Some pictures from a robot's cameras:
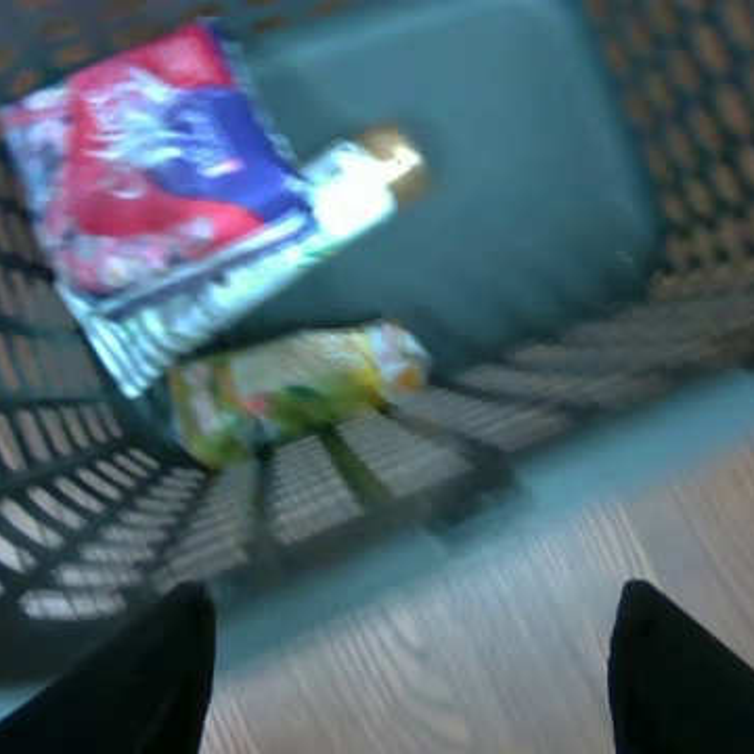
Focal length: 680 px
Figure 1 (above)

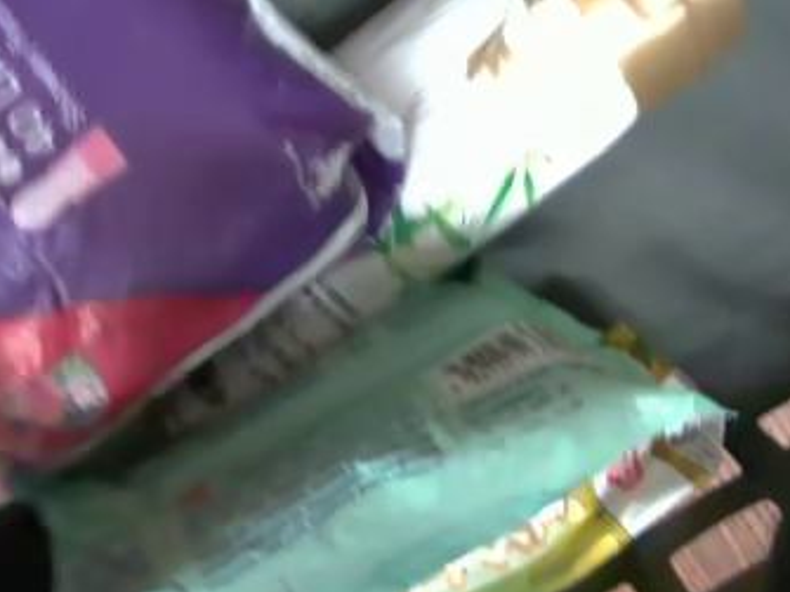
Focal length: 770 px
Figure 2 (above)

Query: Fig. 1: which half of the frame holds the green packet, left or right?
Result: left
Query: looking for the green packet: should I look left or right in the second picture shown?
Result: left
